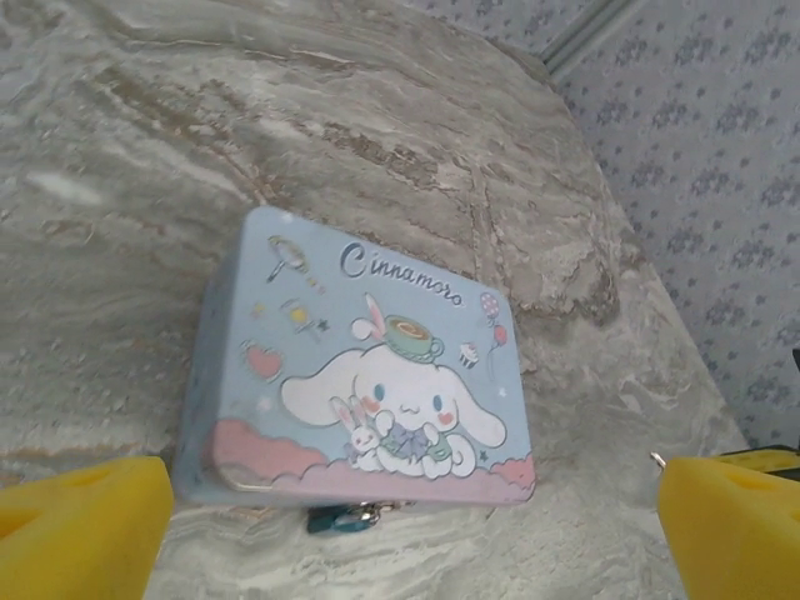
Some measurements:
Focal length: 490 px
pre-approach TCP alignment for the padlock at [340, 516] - Left 0.034 m, down 0.126 m.
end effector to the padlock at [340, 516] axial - 0.100 m.
